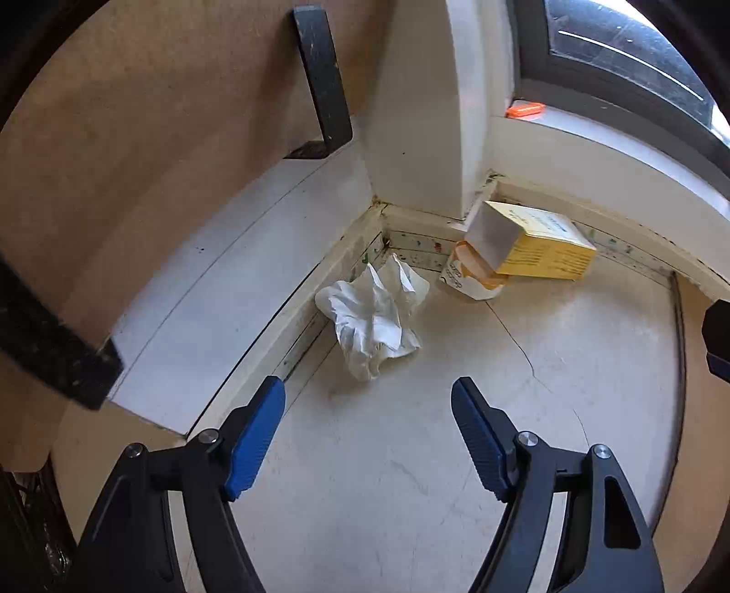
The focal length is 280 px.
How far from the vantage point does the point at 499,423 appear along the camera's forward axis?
3.07 inches

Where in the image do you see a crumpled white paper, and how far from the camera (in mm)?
(377, 317), 196 mm

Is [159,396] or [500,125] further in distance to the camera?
[500,125]

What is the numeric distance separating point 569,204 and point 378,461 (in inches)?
11.95

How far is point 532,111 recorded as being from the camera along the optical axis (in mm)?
205

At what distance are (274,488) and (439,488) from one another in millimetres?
114

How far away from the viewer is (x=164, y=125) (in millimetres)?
59

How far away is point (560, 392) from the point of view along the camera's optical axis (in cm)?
16.3

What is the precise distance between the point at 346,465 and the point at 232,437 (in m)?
0.120

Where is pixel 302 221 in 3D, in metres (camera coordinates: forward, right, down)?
(0.195, -0.045, -0.064)

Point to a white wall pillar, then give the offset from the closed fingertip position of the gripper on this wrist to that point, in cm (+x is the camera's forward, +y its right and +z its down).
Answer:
(420, 137), offset (5.3, 4.3, -16.5)

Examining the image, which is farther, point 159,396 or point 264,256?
point 264,256

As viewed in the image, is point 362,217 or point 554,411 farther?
point 362,217

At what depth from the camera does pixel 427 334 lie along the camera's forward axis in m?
0.217

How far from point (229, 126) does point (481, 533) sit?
0.250m

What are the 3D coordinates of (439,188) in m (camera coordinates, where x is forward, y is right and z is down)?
(0.213, 0.063, -0.100)

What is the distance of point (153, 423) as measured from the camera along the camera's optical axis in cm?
13.2

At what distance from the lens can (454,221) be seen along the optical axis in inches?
8.99

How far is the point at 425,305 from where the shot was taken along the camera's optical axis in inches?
9.16

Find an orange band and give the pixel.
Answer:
[475, 276]
